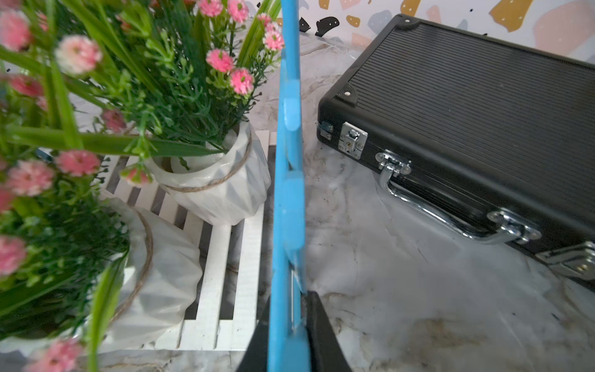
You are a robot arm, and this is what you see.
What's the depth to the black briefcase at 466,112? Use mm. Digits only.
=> 198
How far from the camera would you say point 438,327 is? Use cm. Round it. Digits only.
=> 17
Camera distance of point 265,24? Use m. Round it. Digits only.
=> 0.10
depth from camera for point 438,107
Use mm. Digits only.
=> 204
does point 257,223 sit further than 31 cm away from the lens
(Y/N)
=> N.
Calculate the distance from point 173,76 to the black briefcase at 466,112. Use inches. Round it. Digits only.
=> 10
